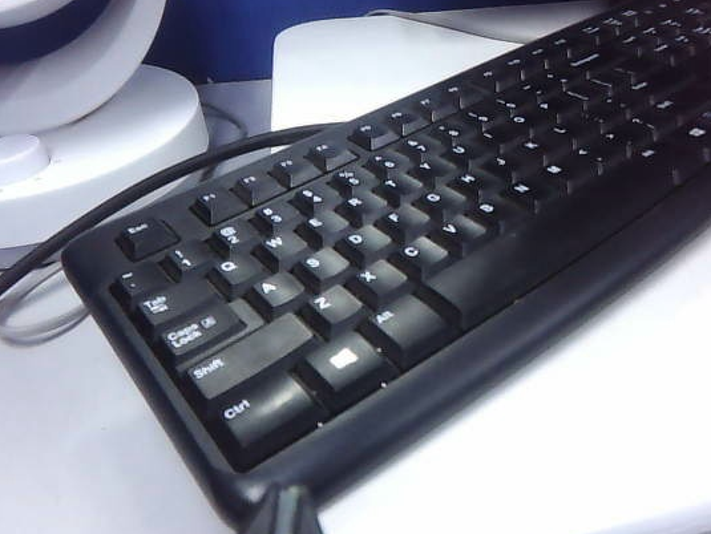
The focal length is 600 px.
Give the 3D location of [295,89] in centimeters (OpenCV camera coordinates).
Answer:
(-3.7, -10.9, 36.7)

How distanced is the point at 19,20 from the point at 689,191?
30.9 cm

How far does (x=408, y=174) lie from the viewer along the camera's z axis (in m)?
0.237

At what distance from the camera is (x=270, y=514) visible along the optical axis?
0.086 meters

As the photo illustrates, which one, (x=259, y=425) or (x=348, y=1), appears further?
(x=348, y=1)

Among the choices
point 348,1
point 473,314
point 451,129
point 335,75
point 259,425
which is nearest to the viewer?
point 259,425

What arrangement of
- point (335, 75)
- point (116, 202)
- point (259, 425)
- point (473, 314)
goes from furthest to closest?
point (335, 75) → point (116, 202) → point (473, 314) → point (259, 425)

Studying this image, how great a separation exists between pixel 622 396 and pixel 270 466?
10.4 cm

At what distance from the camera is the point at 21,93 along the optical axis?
1.120ft

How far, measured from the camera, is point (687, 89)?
28.3 cm

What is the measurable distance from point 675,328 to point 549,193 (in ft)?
0.202

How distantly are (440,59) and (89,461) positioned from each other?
31.3cm

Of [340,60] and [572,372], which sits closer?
[572,372]

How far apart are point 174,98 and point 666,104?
27.8 centimetres

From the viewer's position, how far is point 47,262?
1.100 feet

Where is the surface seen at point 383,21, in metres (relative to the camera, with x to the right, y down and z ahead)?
(0.022, -0.194, 0.474)

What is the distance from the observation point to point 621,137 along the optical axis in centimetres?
25.0

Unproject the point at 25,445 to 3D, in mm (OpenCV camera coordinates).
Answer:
(-137, 74, 251)

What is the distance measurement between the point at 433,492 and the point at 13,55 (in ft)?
1.212

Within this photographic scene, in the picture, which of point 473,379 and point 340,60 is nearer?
point 473,379

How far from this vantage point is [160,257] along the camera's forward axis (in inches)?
8.24

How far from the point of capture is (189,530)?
0.218 m

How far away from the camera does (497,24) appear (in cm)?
47.0
